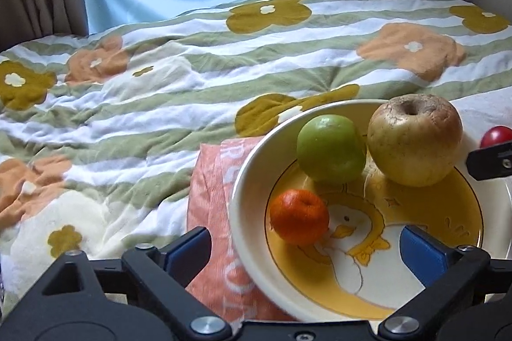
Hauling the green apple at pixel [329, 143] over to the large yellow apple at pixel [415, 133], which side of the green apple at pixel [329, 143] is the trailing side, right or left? left
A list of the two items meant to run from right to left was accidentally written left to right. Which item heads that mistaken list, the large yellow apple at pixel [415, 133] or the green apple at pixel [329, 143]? the green apple
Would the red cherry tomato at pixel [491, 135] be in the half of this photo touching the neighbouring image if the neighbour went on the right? yes
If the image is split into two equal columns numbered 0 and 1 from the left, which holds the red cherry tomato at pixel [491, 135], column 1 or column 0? column 1
